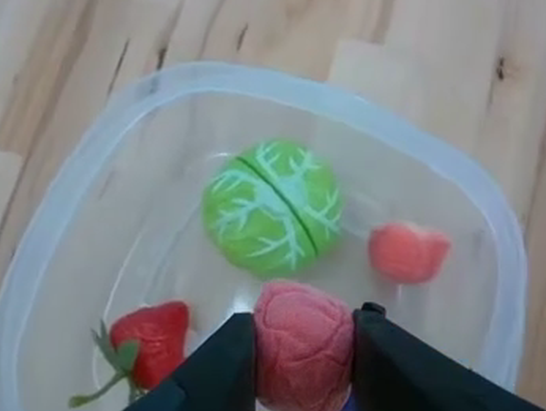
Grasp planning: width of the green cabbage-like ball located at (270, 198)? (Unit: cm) 4.8 centimetres
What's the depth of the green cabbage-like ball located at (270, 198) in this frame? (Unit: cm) 17.5 centimetres
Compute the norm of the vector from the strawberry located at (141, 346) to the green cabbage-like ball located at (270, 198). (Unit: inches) 2.8 inches
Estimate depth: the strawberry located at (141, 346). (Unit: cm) 18.6 centimetres
